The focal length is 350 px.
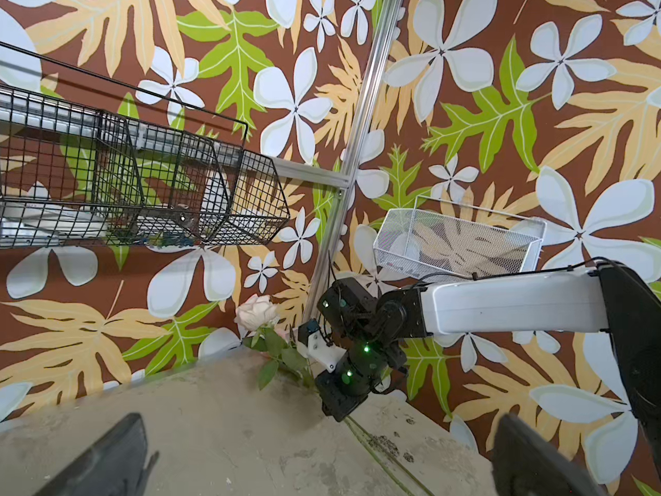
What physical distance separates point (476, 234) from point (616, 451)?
0.404 meters

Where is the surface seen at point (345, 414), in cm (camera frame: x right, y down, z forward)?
(2.2, 22.8, 52.2)

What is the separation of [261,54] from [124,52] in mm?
230

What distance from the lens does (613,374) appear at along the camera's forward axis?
0.602 meters

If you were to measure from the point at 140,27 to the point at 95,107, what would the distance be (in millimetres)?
115

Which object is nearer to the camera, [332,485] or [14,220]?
[14,220]

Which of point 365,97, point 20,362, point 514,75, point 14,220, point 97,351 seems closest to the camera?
point 14,220

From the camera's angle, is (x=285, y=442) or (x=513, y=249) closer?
(x=285, y=442)

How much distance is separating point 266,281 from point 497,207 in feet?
1.683

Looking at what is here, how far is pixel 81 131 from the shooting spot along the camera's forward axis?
408 mm

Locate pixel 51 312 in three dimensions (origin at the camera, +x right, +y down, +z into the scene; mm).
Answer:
(-394, 84, 484)

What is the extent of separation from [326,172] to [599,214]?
1.701 feet

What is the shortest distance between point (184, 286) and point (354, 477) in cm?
41.4

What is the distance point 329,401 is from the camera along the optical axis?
0.526 m

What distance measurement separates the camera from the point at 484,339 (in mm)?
728

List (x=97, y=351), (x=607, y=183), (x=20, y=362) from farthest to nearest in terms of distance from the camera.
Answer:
(x=607, y=183) → (x=97, y=351) → (x=20, y=362)

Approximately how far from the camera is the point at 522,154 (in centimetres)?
66.8

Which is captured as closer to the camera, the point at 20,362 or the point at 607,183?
the point at 20,362

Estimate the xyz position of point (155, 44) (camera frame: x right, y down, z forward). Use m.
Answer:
(-0.241, -0.261, 0.464)

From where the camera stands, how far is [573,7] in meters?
0.609

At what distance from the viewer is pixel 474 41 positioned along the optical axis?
28.07 inches

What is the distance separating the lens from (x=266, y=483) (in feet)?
1.601

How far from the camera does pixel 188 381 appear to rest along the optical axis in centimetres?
63.1
